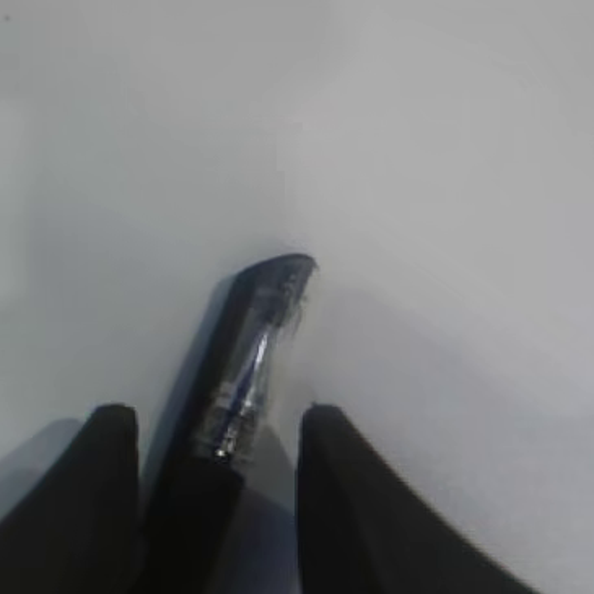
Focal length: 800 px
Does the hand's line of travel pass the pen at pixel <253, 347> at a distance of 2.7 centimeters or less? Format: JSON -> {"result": true}
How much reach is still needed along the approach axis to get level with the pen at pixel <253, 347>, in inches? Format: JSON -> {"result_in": 0.5}
